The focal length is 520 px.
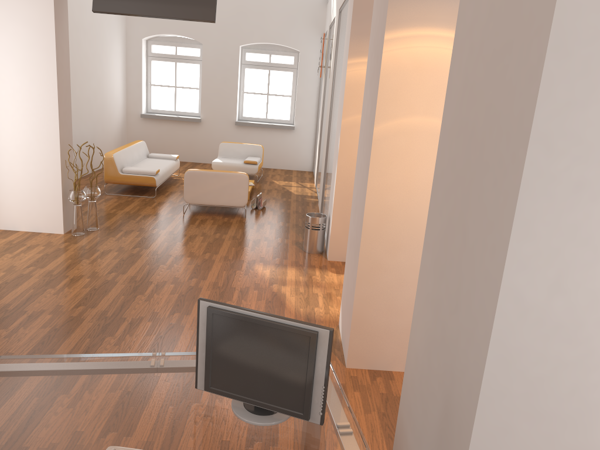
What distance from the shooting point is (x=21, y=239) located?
5882 millimetres

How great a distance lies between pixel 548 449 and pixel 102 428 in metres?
1.42

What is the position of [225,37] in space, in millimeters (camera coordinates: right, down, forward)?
(-1614, -4058, 11228)

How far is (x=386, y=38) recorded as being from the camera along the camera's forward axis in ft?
10.4

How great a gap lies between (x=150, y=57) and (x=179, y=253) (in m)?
7.34

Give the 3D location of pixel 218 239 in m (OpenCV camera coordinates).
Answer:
(-1.02, 0.19, 6.46)

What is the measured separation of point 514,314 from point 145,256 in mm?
4953

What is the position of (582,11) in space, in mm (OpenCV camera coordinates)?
(573, -433, 1053)

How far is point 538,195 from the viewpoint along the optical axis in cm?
115

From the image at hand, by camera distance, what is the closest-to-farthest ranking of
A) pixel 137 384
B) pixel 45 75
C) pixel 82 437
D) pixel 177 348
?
pixel 82 437, pixel 137 384, pixel 177 348, pixel 45 75

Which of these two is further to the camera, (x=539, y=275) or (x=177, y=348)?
(x=177, y=348)

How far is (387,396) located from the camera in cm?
346

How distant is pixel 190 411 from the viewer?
1.95 m

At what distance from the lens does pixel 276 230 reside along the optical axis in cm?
707

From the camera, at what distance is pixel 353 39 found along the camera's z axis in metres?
5.39

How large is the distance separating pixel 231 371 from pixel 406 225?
75.4 inches

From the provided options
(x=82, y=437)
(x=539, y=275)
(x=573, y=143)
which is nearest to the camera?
(x=573, y=143)

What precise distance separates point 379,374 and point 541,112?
2.93 m

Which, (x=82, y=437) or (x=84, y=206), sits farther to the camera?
(x=84, y=206)

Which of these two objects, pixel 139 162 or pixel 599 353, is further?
pixel 139 162

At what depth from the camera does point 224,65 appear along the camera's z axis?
11377 mm

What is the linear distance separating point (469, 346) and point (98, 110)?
391 inches

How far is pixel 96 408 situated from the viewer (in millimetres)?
1918
